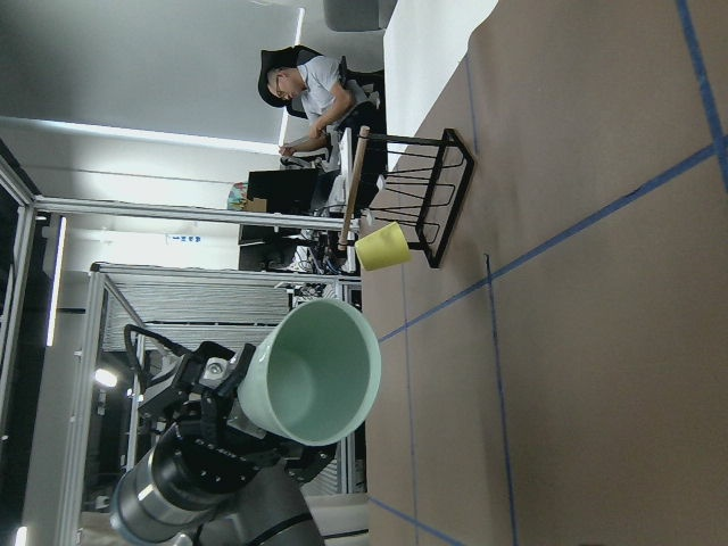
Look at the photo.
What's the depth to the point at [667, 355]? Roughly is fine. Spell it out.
forty-six centimetres
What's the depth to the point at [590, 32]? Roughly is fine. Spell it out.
fifty-seven centimetres
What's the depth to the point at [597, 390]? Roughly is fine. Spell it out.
fifty-five centimetres
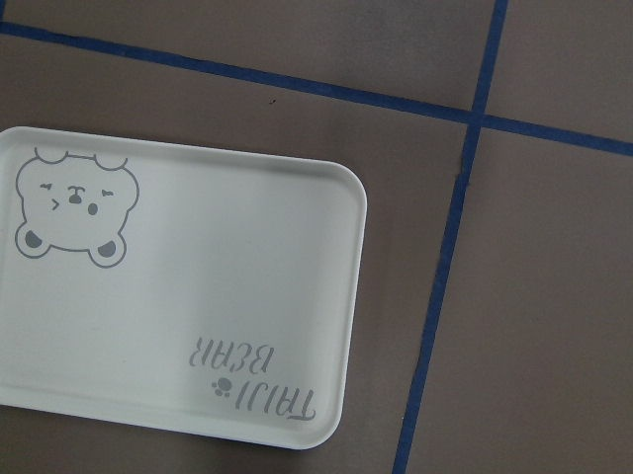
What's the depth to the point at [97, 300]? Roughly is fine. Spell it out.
thirty-seven centimetres
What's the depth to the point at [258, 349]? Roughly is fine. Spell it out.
thirty-six centimetres
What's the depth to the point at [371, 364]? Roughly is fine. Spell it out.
thirty-six centimetres
